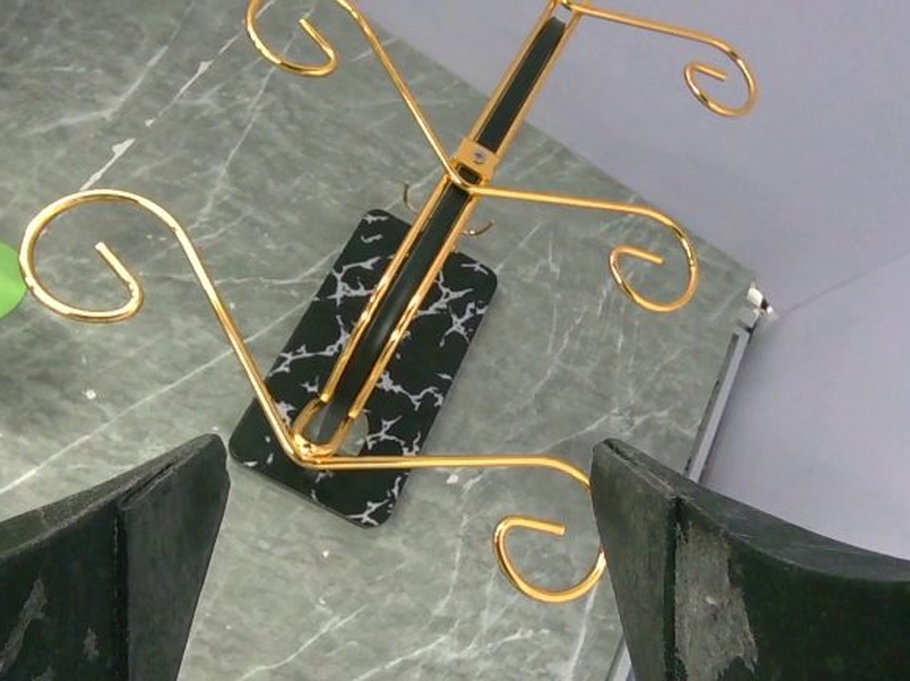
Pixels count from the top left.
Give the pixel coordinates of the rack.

437,237

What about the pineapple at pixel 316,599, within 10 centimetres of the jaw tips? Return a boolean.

I can't tell, because I don't see any pineapple.

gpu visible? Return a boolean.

false

